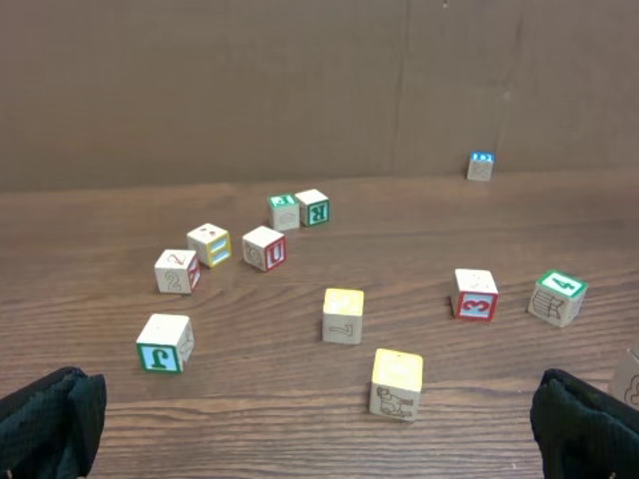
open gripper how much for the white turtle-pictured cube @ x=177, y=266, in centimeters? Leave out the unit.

4.0

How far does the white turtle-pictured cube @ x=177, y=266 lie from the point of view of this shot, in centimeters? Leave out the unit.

38.2

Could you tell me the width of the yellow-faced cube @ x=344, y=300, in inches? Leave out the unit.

1.1

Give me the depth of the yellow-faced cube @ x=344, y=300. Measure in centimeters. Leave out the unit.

33.6

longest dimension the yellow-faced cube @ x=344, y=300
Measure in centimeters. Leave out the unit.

4.0

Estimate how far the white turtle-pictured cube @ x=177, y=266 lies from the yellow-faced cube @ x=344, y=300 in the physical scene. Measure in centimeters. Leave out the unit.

15.2

